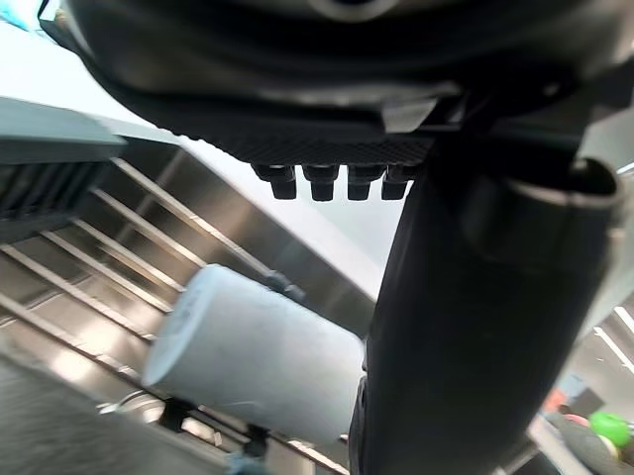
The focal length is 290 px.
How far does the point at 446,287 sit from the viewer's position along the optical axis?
0.051 meters

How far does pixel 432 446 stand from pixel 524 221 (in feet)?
0.167

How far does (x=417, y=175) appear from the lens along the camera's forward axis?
0.204 feet

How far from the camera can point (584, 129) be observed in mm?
46

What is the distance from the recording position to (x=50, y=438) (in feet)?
0.316

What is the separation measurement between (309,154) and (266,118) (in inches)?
0.74

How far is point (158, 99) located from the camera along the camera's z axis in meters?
0.048

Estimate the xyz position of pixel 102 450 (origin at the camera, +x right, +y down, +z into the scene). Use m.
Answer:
(-0.086, 0.075, 0.108)

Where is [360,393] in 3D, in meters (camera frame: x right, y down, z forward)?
(0.008, 0.044, 0.091)

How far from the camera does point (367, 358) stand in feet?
0.262

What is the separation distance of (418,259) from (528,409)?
0.034m

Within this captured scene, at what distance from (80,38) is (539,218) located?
71 millimetres

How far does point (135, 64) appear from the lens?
0.043 meters

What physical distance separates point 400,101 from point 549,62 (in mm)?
20

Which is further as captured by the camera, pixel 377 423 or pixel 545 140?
pixel 377 423

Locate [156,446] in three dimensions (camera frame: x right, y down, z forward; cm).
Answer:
(-7.7, 8.6, 12.7)

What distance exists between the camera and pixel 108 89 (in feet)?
0.158

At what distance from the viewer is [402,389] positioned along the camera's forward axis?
6.2 cm

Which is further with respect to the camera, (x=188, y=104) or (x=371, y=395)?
(x=371, y=395)
